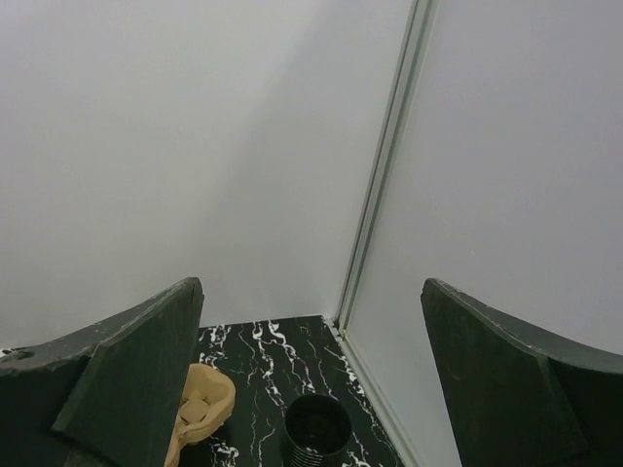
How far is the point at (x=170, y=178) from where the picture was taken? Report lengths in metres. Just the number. 0.608
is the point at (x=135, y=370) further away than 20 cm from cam No
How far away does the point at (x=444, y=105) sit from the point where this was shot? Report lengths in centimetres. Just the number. 57.4
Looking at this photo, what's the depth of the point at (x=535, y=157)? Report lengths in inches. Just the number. 17.3
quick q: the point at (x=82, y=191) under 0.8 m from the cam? Yes
